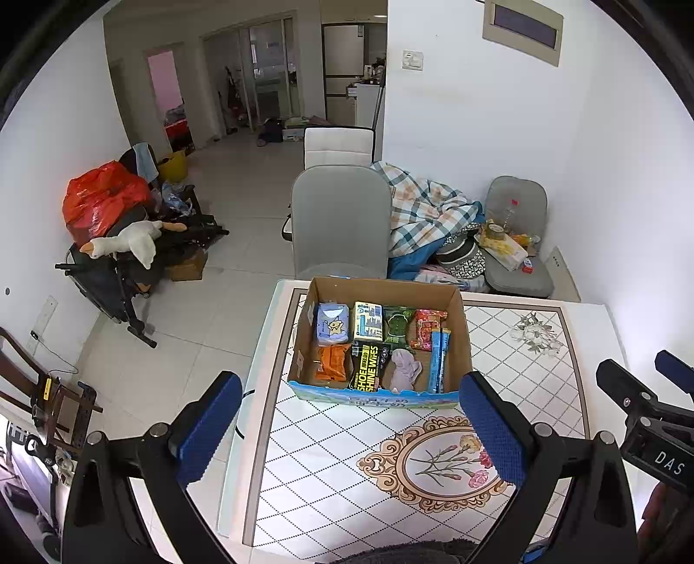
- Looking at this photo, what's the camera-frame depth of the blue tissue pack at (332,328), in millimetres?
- Roughly 563 millimetres from the viewpoint.
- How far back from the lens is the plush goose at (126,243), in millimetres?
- Its depth is about 1046 millimetres.
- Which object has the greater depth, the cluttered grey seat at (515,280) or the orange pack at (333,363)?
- I'd go with the cluttered grey seat.
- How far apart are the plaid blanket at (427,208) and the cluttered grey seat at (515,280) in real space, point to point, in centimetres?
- About 52.4 centimetres, straight-line.
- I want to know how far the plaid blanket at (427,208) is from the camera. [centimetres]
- It's roughly 110.6 centimetres from the lens.
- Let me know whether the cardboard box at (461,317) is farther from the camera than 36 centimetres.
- yes
